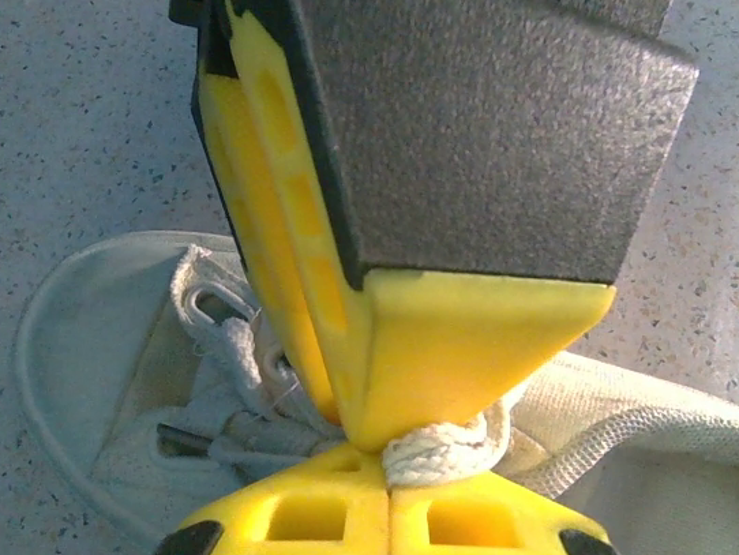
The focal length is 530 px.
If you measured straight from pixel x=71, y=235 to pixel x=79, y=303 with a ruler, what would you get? About 0.083 meters
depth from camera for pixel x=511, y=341 About 0.062 meters
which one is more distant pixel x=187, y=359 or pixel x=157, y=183 Pixel x=157, y=183
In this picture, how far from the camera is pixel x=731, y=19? About 0.225 meters
